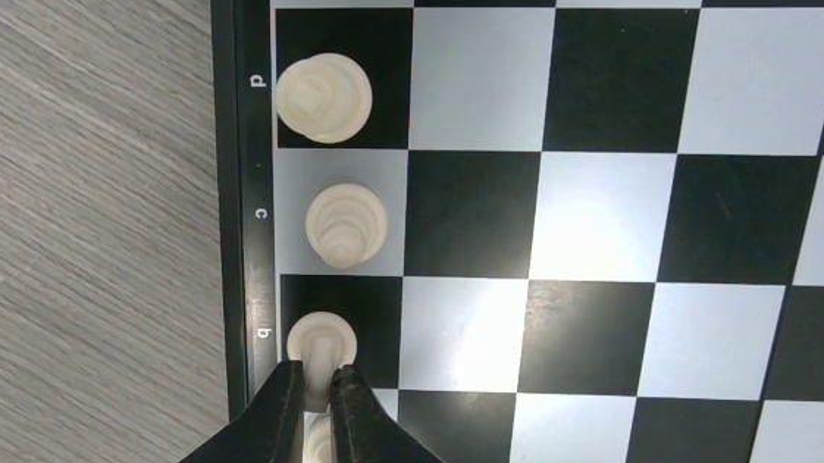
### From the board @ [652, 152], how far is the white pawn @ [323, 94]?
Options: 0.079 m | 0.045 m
0.079 m

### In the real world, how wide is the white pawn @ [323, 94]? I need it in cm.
2.1 cm

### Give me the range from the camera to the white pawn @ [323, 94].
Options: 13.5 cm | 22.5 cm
13.5 cm

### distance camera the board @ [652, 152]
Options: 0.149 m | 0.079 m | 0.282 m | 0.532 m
0.149 m

